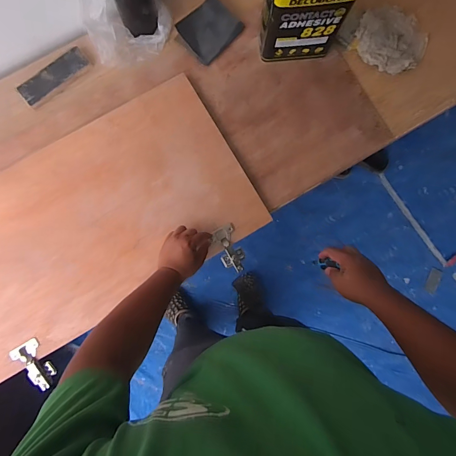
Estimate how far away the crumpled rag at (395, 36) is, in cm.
82.9
